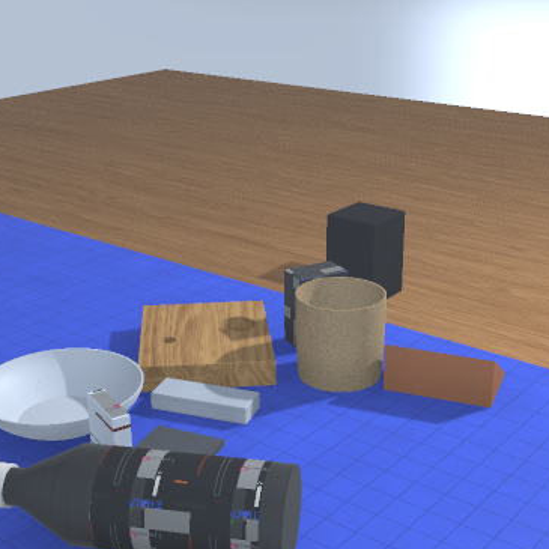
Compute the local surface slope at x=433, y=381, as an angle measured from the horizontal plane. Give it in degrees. 90
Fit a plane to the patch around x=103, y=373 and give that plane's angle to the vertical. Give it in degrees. 46
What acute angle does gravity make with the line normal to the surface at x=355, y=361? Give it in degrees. 87
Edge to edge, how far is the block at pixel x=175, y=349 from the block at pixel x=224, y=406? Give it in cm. 0.4
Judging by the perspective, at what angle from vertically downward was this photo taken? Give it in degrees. 69
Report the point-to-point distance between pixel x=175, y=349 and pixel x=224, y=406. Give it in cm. 10.3
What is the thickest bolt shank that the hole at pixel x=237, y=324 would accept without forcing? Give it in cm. 3.6
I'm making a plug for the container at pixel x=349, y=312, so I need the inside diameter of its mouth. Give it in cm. 7.7
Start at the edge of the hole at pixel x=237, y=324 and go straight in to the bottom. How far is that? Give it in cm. 1.1
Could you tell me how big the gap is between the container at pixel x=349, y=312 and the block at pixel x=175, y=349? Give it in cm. 2.1
